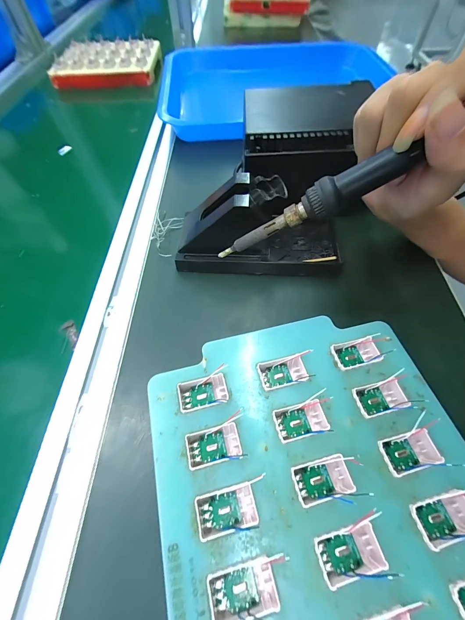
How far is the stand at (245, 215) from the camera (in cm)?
24.8
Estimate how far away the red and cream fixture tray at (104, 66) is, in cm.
58.0
